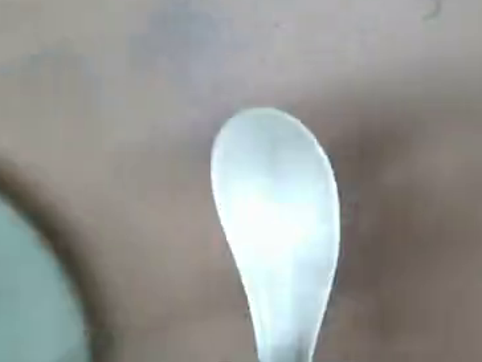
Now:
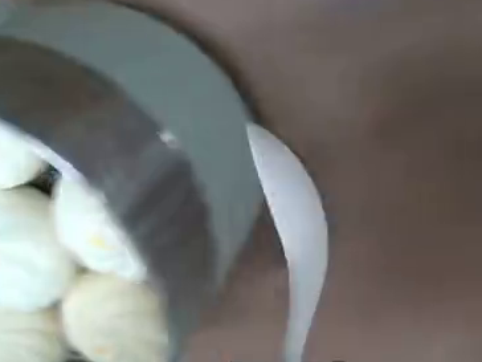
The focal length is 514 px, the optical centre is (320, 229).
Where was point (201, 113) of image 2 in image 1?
out of view
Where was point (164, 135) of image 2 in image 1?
out of view
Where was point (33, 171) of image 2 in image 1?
out of view
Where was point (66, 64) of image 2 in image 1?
out of view
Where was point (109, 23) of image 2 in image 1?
out of view
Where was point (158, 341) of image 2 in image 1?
out of view
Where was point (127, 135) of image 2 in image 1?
out of view
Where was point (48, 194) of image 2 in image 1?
out of view
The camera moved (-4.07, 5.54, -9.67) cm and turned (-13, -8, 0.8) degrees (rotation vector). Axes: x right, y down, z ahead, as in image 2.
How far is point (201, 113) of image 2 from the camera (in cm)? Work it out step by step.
Same point in image 1: out of view, so can't triangulate
Depth by eye ≈ 32.5 cm
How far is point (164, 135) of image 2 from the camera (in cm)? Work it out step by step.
Same point in image 1: out of view, so can't triangulate
Depth by eye ≈ 28.3 cm
